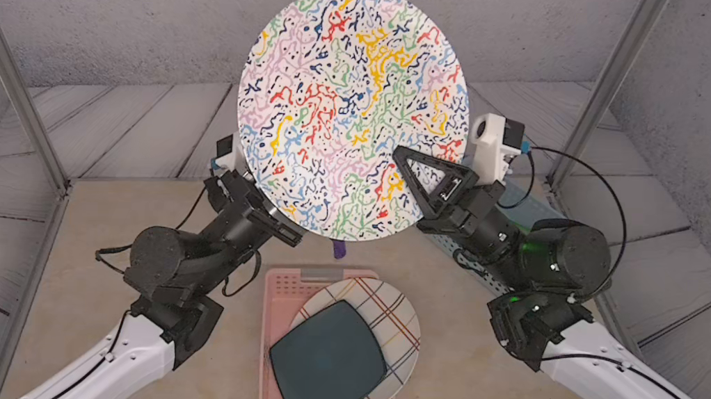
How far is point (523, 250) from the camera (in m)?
0.52
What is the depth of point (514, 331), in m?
0.55
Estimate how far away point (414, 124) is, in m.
0.55
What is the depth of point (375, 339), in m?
0.87
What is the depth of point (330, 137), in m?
0.53
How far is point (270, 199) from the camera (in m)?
0.51
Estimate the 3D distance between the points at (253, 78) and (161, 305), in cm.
23.5
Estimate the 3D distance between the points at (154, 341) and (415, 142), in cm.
34.0
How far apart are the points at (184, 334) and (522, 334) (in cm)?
35.4
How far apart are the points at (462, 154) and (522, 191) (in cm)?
62.6
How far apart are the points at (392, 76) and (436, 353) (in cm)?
59.5
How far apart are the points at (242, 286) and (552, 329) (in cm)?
32.3
